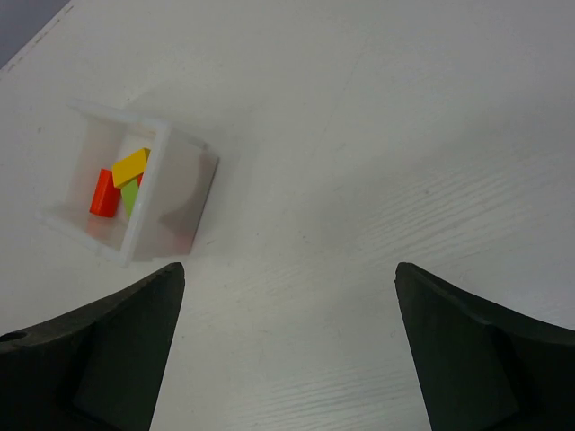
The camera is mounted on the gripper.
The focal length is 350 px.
<question>Taking the tray @ (172,192) as the closer one, how much farther is the yellow block @ (131,165)?
[A] 0.077m [B] 0.022m [C] 0.034m [D] 0.051m</question>
<answer>[D] 0.051m</answer>
<question>Estimate, in the real 3D scene, the distance from the red block @ (103,194) to the tray @ (172,192).
[A] 0.224m [B] 0.121m</question>
<answer>[B] 0.121m</answer>
<question>Which of the red block @ (103,194) and the point at (181,138) is at the greater distance from the camera?
[A] the red block @ (103,194) [B] the point at (181,138)</question>
<answer>[A] the red block @ (103,194)</answer>
<question>What's the distance from my viewpoint to the point at (168,211)?
[A] 0.298m [B] 0.199m [C] 0.446m</question>
<answer>[A] 0.298m</answer>
<question>Camera-to-point at (89,167) range?
[A] 0.388m [B] 3.534m [C] 1.693m [D] 0.811m</question>
<answer>[A] 0.388m</answer>
<question>Depth to the point at (32,224), please.
[A] 0.226m [B] 0.425m</question>
<answer>[B] 0.425m</answer>
<question>For this image, is the point at (90,63) less than 0.29m away from the camera?
[A] Yes [B] No</question>
<answer>[B] No</answer>
<question>depth from camera for the point at (172,190)
[A] 0.074m [B] 0.296m [C] 0.148m [D] 0.037m</question>
<answer>[B] 0.296m</answer>
